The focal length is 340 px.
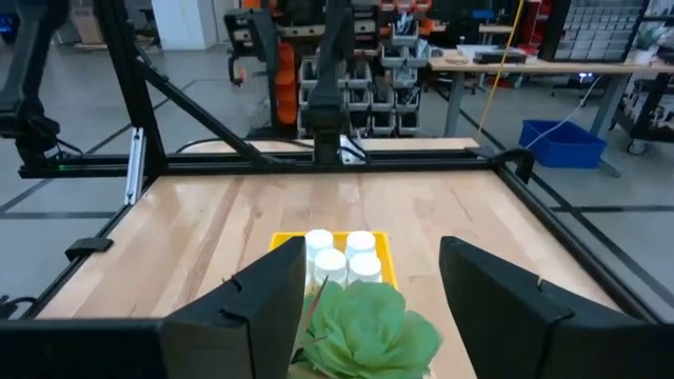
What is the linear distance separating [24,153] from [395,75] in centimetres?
189.6

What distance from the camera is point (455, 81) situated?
2.366 meters

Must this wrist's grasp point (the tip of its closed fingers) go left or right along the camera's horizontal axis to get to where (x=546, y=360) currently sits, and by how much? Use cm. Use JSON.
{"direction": "right", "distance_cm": 2.5}

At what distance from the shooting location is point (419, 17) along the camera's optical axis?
202.4 centimetres

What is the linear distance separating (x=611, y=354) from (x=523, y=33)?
151.72 inches

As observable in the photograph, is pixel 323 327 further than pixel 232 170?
No

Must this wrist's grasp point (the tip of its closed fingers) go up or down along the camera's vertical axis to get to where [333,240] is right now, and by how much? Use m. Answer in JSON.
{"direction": "down", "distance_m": 0.043}

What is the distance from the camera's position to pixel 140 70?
60.8 cm

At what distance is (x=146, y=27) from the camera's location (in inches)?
210.70

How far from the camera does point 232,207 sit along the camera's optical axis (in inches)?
24.15

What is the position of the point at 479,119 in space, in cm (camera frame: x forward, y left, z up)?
(334.5, -138.4, 71.3)

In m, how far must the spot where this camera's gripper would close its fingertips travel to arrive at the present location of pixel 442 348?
0.326

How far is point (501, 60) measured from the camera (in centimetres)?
210.5

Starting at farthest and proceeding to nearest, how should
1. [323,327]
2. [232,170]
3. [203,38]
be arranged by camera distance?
[203,38]
[232,170]
[323,327]

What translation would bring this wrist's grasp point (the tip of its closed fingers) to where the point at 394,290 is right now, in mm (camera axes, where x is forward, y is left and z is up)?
(150, -32, -56)

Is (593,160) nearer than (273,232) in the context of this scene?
No

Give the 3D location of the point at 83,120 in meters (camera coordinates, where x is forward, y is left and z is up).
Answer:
(3.230, 2.435, 0.683)

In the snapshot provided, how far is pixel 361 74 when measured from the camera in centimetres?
220.6

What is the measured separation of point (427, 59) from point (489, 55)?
394 millimetres

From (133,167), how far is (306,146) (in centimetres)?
36.6

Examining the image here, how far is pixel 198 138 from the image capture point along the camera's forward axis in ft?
8.973

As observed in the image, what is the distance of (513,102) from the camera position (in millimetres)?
3937

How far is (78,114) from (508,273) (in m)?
4.294

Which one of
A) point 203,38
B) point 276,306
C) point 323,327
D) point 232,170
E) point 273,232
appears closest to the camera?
point 276,306

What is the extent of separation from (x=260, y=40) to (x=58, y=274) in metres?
0.432

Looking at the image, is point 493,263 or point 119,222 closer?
point 493,263

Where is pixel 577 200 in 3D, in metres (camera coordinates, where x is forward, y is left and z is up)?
(2.173, -1.532, -0.054)
